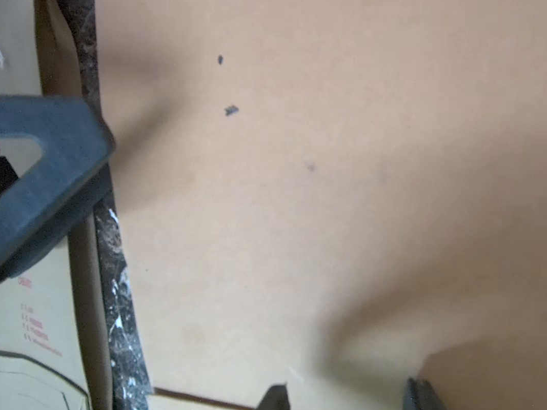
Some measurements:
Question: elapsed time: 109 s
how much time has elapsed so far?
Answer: 109 seconds

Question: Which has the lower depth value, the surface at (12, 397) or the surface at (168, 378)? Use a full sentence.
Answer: Of the surface at (12, 397) and the surface at (168, 378), the one in front from the camera's view is the surface at (168, 378).

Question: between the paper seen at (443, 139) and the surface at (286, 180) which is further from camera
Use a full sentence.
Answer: Between the paper seen at (443, 139) and the surface at (286, 180), the greater distance from the camera belongs to the surface at (286, 180).

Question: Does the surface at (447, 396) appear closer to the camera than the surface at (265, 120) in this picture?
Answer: yes

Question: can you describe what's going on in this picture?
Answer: it's a close view of a plain tan, cardboard-like surface with a few small dark specks and some soft shadows on it. on the left there's a dark blue-grey angled piece, a speckled dark strip and some pale material with red printing. two dark gripper tips poke in at the bottom edge.

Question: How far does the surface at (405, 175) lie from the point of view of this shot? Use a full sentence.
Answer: The estimated depth of the surface at (405, 175) from the camera is 8.5 centimeters.

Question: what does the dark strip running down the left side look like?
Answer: it's dark and mottled, with lighter speckles and whitish patches toward the bottom.

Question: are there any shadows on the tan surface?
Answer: yes, there are

